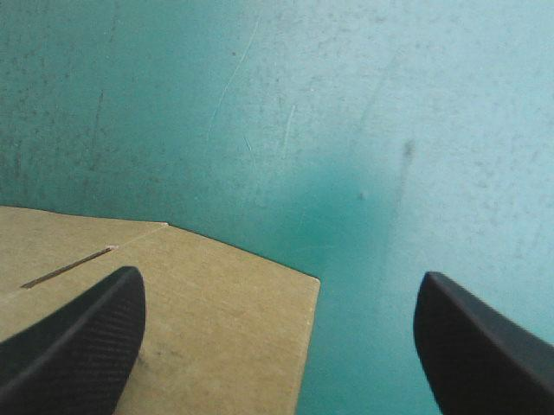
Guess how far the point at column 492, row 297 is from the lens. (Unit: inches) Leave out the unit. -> 9.8
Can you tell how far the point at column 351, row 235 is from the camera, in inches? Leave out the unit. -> 10.1
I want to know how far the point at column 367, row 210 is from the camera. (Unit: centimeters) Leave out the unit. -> 25.4
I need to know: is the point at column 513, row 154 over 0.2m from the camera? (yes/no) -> Yes
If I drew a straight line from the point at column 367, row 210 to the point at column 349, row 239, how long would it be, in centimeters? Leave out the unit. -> 2.0
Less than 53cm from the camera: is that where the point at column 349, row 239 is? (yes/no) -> Yes
